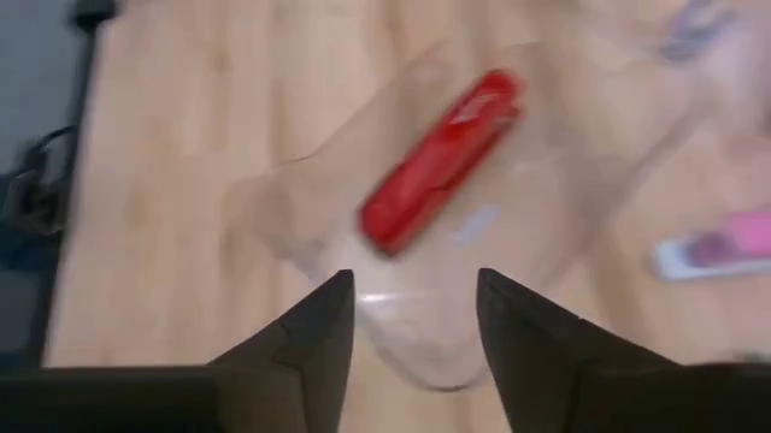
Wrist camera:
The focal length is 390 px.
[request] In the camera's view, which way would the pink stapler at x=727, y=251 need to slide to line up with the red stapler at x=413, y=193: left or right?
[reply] Left.
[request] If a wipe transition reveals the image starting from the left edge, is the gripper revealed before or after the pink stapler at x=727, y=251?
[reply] Before.
